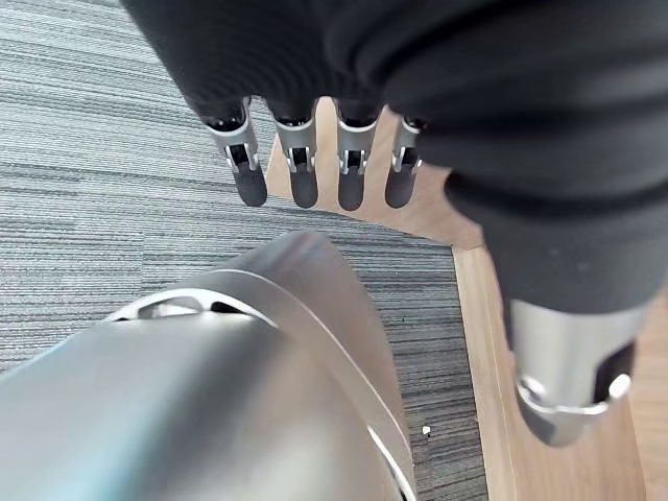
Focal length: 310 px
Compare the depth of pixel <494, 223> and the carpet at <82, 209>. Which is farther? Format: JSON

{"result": "carpet at <82, 209>"}

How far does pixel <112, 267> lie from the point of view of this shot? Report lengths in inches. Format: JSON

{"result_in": 18.1}

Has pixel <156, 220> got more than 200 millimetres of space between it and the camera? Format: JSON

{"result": true}

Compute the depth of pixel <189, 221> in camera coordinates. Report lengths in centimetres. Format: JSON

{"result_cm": 51.5}

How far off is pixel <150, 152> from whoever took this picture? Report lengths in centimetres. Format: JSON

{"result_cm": 52.1}

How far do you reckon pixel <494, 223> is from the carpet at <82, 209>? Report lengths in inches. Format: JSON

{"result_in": 23.1}

